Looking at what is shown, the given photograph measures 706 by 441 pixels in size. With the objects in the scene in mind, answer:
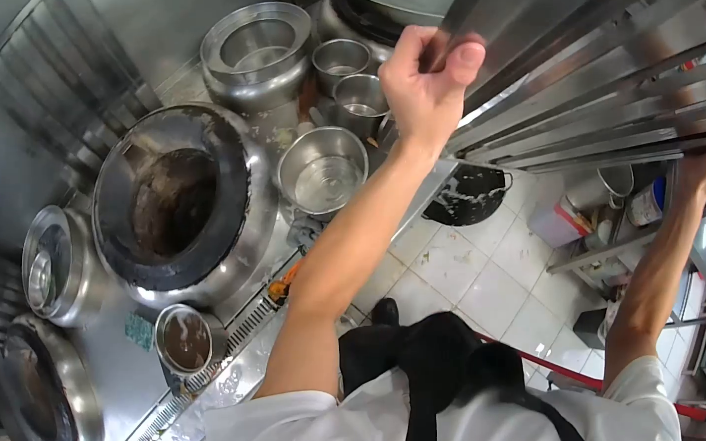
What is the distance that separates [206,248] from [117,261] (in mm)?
265

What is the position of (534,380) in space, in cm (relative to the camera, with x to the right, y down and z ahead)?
(96.7, 88.4, 128.4)

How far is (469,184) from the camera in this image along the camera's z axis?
4.842 feet

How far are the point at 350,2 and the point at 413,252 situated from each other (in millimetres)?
1125

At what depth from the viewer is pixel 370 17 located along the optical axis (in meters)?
0.726

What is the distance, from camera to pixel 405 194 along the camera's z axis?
0.952 ft

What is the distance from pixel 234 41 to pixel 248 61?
89mm

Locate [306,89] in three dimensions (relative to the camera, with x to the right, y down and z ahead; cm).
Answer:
(-13.2, -35.9, 78.3)

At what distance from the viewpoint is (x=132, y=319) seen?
631 mm

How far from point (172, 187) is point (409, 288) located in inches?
43.92

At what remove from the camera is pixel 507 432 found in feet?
0.617

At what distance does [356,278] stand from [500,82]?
0.245 metres

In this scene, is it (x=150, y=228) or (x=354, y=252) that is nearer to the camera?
(x=354, y=252)

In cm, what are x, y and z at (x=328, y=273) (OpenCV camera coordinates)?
(-2.6, 5.6, 32.4)

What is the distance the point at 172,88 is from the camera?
86.6cm

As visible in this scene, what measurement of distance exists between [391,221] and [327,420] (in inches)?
7.82

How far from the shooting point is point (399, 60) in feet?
0.732

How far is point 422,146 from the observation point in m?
0.262

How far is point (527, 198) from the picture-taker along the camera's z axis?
1557mm
